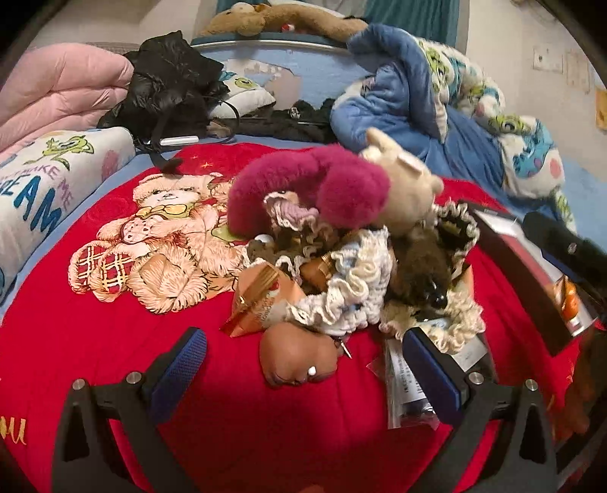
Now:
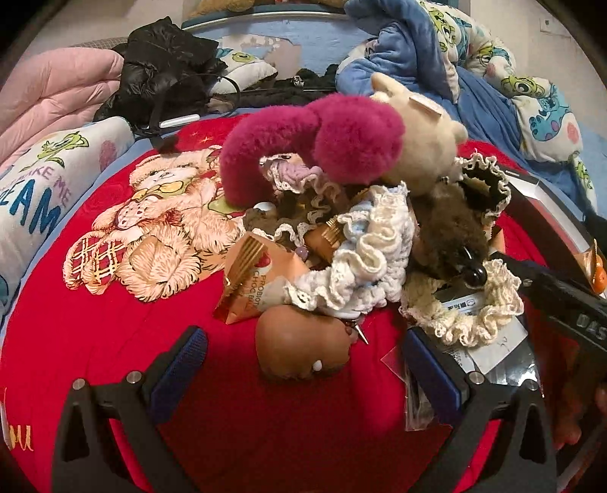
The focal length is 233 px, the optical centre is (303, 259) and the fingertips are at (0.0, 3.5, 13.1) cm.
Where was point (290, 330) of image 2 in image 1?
[291, 341]
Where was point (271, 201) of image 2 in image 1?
[269, 234]
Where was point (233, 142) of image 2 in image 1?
[245, 180]
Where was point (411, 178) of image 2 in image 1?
[393, 223]
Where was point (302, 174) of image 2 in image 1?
[301, 214]
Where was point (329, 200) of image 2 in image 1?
[322, 238]
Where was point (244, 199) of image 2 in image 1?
[248, 230]
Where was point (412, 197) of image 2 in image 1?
[393, 238]
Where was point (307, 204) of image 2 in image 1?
[302, 239]
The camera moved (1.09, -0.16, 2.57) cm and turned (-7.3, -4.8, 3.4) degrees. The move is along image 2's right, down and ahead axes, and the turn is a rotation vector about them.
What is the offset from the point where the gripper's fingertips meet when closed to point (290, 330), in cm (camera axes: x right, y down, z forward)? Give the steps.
Match in image 1: (291, 341)
Lens distortion: small
Without the rotation = (291, 341) rotated by (7.3, 4.8, -3.4) degrees = (314, 309)
Disparity in x = 314 - 290 = 24 px
Pixels from centre = 314 - 303 = 11 px
Depth = (focal length × move right - pixels from centre × move ahead) / disparity = (233 × 1.09 - 11 × 2.57) / 24 = (253.97 - 28.27) / 24 = 225.7 / 24 = 9.4 cm
Right of the camera = (x - centre x) × depth / focal length = (290 - 303) × 9.4 / 233 = -0.5 cm
Down from the camera = (y - centre y) × depth / focal length = (330 - 259) × 9.4 / 233 = 2.9 cm
From the fingertips = (right, down, depth) - fingertips = (-0.5, 2.9, 9.4) - (0.0, 3.5, 13.1) = (-0.5, -0.6, -3.7) cm
Between the fingers? maybe
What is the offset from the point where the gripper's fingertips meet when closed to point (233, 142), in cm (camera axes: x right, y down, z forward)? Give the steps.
Match in image 1: (245, 180)
Lens distortion: too large to triangulate
Depth by eye ≈ 13.4 cm
Right of the camera ≈ -4.7 cm
Down from the camera ≈ -7.7 cm
From the fingertips = (right, down, depth) - fingertips = (-4.7, -7.7, 13.4) - (0.0, 3.5, 13.1) = (-4.7, -11.2, 0.3) cm
Between the fingers? no
